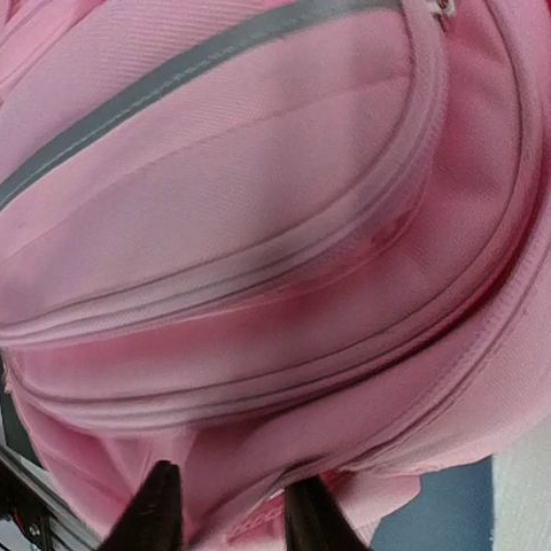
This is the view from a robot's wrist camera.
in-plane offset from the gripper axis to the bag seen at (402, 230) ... Right 4.2 cm, then up 5.4 cm.
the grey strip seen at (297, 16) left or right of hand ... Right.
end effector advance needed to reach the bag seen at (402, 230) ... 3.4 cm.
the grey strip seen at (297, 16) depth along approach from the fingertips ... 8.2 cm.
